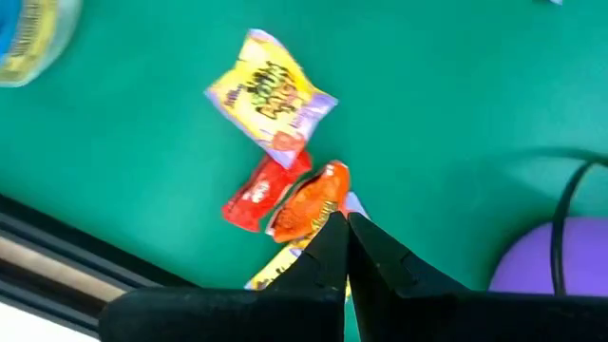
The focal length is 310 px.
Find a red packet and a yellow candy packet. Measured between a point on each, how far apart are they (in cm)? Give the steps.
Red packet: pixel (258, 196), depth ≈ 24.2 cm
Yellow candy packet: pixel (264, 95), depth ≈ 22.6 cm
Offset across the image ≈ 7.5 cm
Depth offset = 24.2 − 22.6 = 1.6 cm
Distance = √(offset across the image² + depth offset²) = √(7.5² + 1.6²) = 7.7 cm
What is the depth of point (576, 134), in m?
0.273
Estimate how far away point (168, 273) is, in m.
0.270
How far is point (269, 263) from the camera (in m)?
0.269
